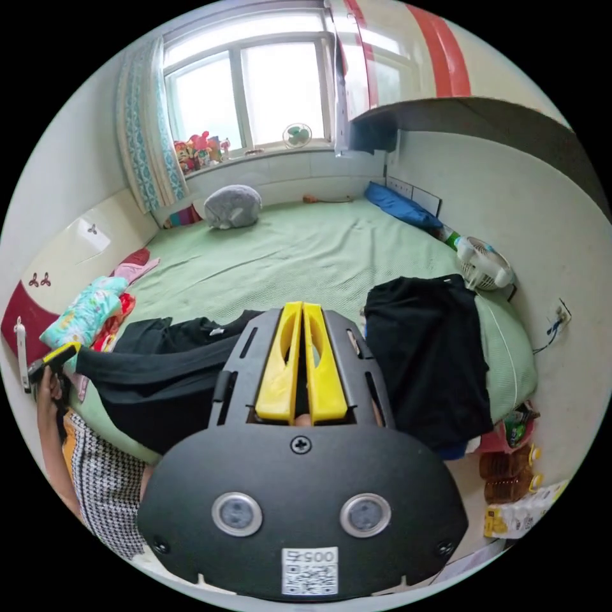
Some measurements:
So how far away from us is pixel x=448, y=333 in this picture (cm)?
25.2 cm
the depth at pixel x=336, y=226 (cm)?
92.5 cm
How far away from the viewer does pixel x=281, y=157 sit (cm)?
111.6 cm
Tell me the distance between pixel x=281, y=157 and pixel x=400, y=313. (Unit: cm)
151.9 cm
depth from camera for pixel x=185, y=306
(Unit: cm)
60.1 cm
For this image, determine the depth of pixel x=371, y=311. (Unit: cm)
32.4 cm
